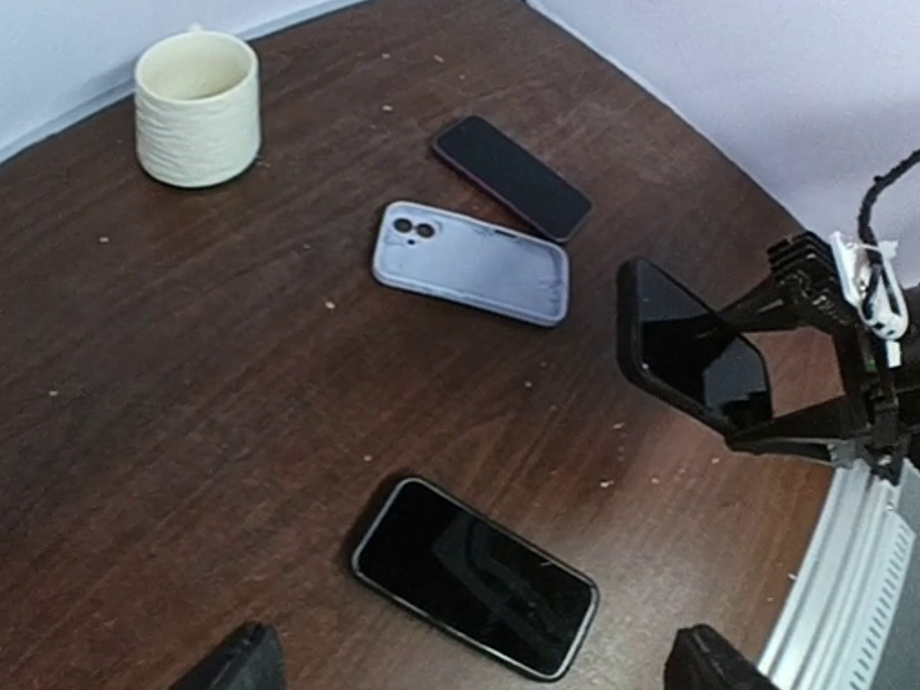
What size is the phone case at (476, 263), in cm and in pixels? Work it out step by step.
Physical size ≈ 15.4 cm
Edges: (378, 238), (567, 287)
Apparent size = √((567 - 378)² + (287 - 238)²) = 195 px
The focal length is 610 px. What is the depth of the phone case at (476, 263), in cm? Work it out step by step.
Distance from the camera = focal length · physical size / apparent size = 610 · 15.4 / 195 = 48.2 cm
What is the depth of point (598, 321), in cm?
48.6
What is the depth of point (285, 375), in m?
0.383
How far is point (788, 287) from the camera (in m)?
0.242
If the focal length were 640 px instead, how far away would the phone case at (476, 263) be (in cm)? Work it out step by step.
Distance from the camera = focal length · physical size / apparent size = 640 · 15.4 / 195 = 50.5 cm
